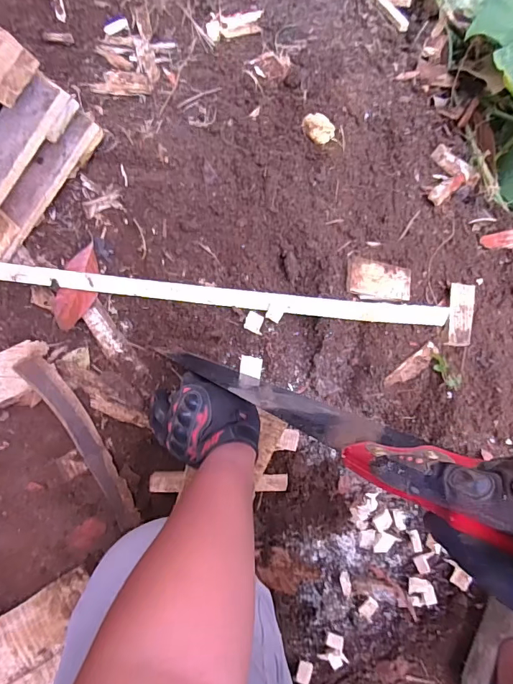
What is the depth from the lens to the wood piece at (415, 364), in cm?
58.6
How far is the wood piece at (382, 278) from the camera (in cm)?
59.3
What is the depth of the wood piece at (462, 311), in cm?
60.0
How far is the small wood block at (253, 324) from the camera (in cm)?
59.4
